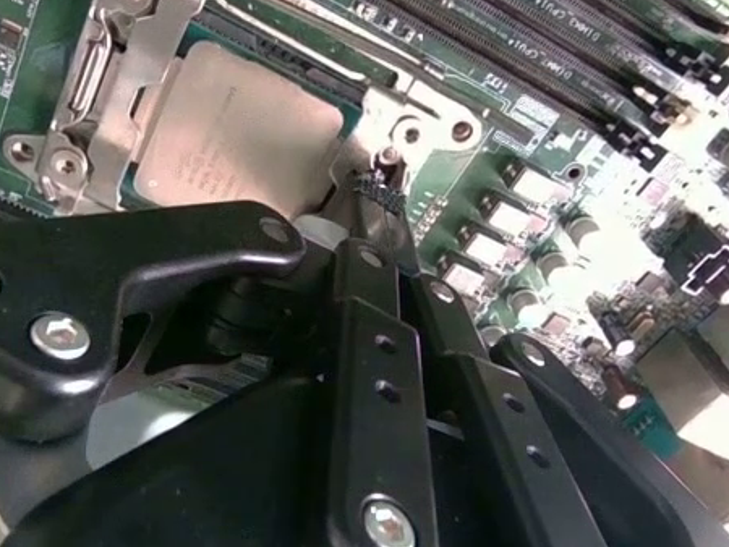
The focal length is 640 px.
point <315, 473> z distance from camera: 7.2 centimeters
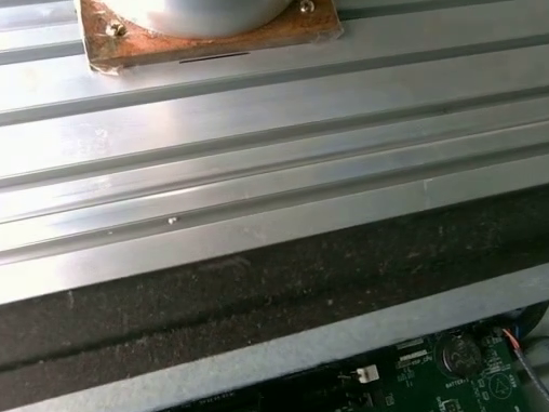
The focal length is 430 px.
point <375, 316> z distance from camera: 6.4 centimeters
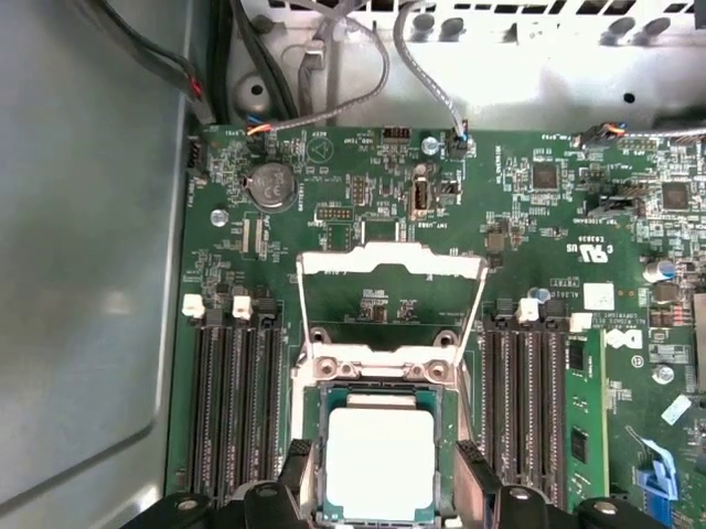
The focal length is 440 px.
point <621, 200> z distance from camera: 18.4 centimeters
